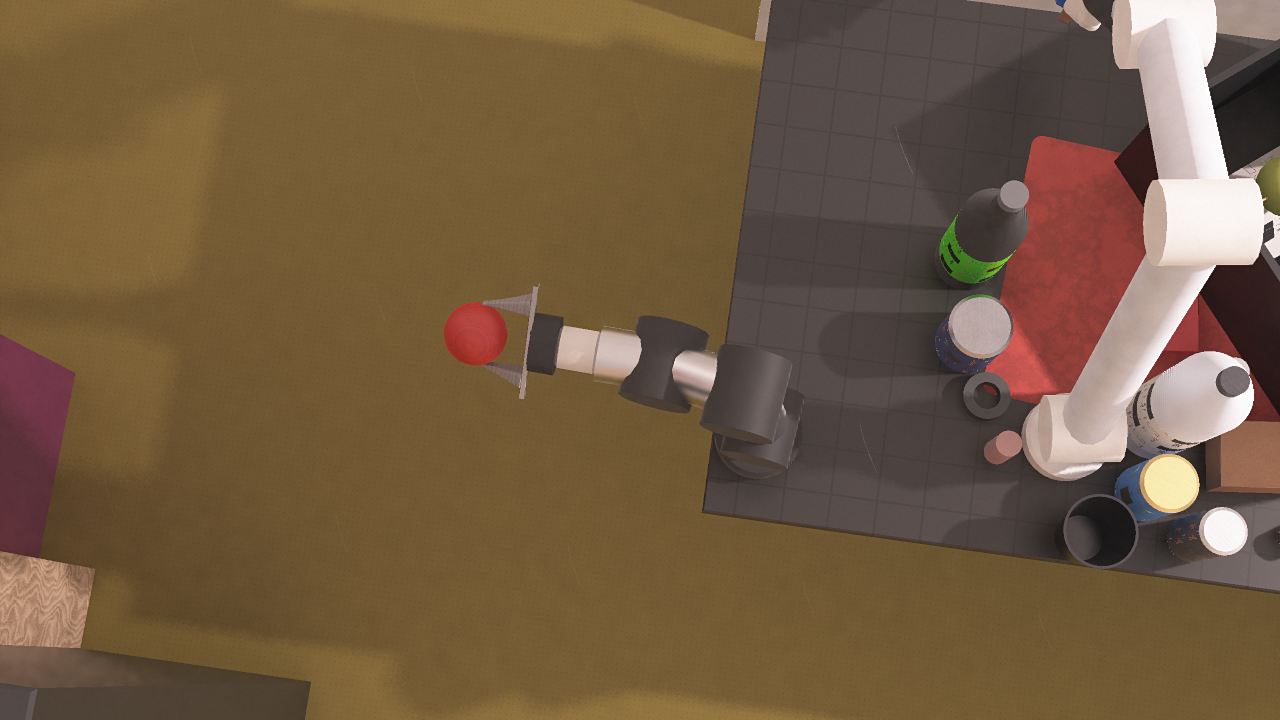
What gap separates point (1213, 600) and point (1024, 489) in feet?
2.419

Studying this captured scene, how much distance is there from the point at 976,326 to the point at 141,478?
1356mm

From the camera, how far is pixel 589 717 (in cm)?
269.5

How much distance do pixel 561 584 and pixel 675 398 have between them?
912mm

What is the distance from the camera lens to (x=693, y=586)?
272.6cm

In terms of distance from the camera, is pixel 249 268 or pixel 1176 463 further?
pixel 249 268

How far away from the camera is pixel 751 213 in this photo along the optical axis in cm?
219.5

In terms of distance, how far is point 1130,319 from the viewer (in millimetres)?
1745

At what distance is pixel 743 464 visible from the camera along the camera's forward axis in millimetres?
2109

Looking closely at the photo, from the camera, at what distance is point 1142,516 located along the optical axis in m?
2.084

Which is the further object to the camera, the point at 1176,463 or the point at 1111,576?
the point at 1111,576

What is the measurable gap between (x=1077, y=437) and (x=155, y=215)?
4.982 ft

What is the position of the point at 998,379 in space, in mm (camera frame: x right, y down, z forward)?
(422, 23, 2139)

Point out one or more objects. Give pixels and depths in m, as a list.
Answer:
- can (1207, 535): 1.991 m
- bottle (1188, 405): 1.899 m

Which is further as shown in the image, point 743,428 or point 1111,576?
point 1111,576

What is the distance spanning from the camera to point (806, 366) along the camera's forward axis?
2163 millimetres

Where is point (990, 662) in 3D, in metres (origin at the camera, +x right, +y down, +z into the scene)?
(0.521, 0.450, 2.703)

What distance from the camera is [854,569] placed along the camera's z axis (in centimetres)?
272.9
